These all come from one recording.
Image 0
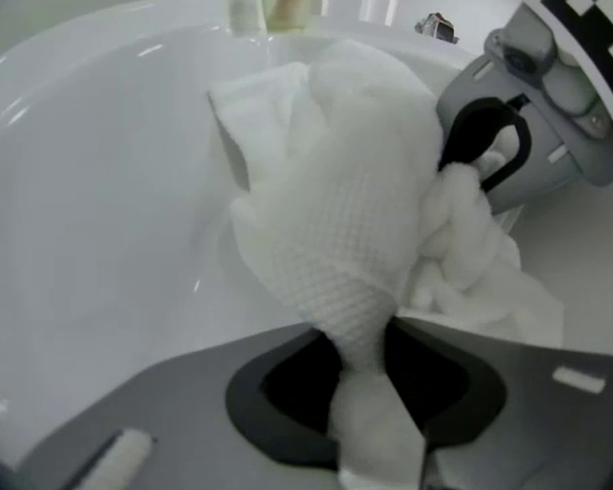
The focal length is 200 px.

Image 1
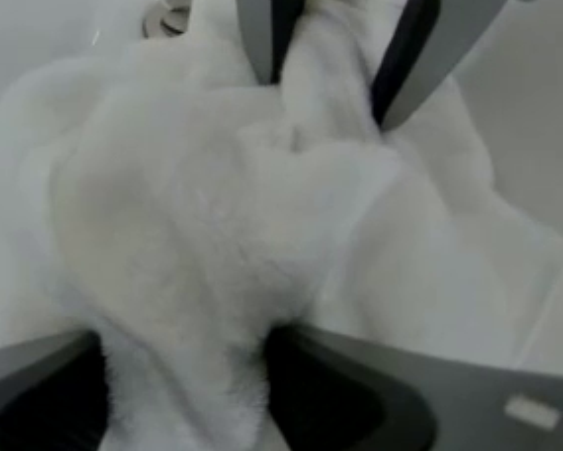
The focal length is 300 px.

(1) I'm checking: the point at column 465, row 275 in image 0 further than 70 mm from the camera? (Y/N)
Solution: Y
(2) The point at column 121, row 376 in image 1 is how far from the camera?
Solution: 80 mm
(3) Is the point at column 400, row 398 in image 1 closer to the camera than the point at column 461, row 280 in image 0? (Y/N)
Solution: Y
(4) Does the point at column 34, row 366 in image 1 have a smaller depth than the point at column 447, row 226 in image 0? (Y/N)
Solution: Y
